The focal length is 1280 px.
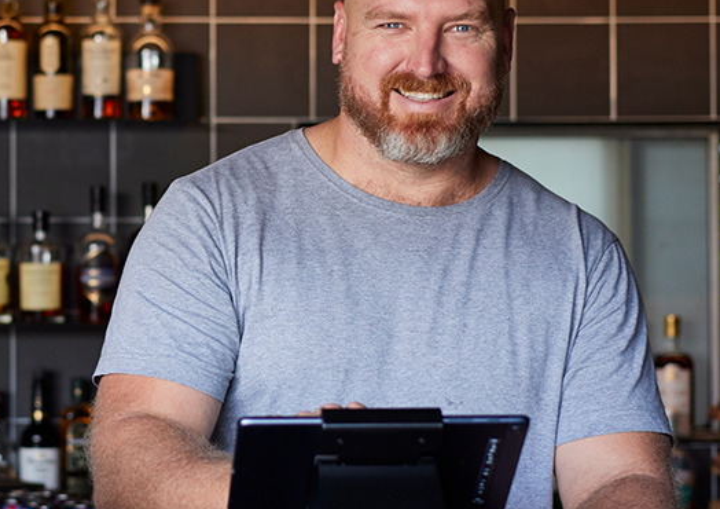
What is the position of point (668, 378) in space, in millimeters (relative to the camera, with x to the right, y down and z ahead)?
(642, 259, 2691)

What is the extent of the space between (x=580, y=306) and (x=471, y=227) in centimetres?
14

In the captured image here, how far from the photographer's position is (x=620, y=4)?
2.73m

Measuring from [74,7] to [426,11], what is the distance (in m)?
1.55

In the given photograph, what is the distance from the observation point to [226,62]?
2.66m

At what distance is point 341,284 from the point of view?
1.27m

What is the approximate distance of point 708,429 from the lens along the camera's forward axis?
2731 millimetres

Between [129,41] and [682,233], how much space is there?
125 centimetres

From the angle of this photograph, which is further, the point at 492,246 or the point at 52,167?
the point at 52,167

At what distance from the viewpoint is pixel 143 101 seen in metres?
2.56

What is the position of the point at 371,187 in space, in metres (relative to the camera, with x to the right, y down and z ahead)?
(0.01, -0.07, 1.35)

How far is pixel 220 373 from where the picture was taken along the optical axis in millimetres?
1205

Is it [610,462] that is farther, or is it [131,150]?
[131,150]

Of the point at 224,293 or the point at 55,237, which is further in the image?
the point at 55,237

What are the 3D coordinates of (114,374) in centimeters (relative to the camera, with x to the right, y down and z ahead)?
(-23, 11, 118)

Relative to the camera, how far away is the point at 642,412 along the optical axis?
1270mm

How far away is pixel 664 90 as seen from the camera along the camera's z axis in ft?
8.99

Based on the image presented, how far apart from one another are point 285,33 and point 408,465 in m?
2.00

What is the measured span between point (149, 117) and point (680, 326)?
121 cm

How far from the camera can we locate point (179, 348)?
1182 mm

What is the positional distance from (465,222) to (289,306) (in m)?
0.22
